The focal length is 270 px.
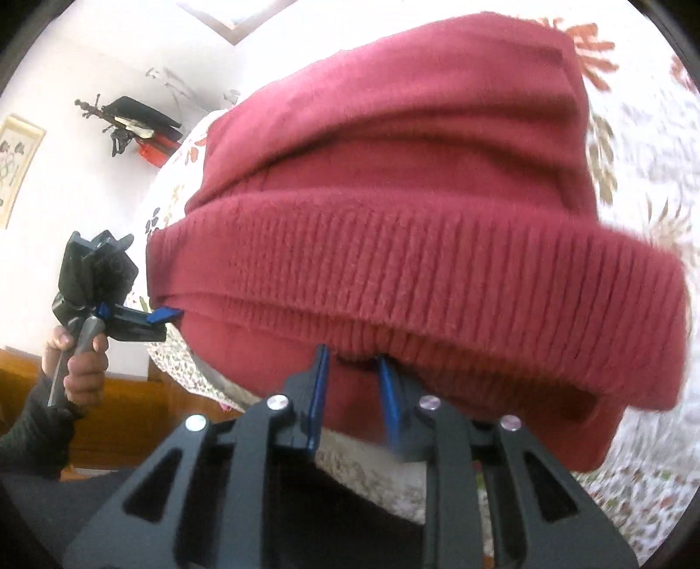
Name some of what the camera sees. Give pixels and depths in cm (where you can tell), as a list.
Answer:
- dark red knitted garment [394, 245]: 12.0 cm
- white quilt [648, 131]

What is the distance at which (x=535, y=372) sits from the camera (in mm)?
96

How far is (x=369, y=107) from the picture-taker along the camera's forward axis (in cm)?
14.8

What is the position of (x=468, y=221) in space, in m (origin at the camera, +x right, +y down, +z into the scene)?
(0.049, -0.027, 0.105)

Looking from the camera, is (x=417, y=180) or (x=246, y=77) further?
(x=246, y=77)

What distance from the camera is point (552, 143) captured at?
0.107m

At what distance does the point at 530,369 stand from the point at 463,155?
0.408 feet

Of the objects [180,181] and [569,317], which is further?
[180,181]

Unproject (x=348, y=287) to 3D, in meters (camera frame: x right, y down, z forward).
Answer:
(-0.002, 0.001, 0.132)

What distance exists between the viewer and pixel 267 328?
17.2 cm

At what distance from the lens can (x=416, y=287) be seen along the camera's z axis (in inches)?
4.55

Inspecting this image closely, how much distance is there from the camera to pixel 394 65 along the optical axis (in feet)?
0.482

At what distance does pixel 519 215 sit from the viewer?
0.316 ft

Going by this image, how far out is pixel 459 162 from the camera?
138 mm

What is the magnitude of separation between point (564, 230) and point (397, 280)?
0.268ft

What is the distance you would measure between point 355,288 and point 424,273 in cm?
3.5

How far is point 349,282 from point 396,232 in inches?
1.32
